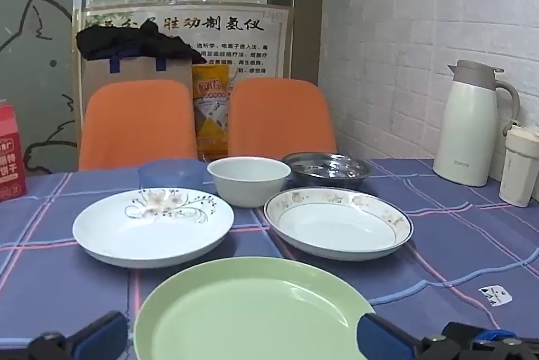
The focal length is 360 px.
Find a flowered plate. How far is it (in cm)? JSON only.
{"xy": [154, 227], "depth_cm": 41.9}
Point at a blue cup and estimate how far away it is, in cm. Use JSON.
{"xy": [193, 175], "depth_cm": 48.1}
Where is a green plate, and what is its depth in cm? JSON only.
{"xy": [241, 335], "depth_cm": 26.5}
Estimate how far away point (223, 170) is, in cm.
52.1
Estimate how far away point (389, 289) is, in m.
0.319
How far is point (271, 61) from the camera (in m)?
1.472
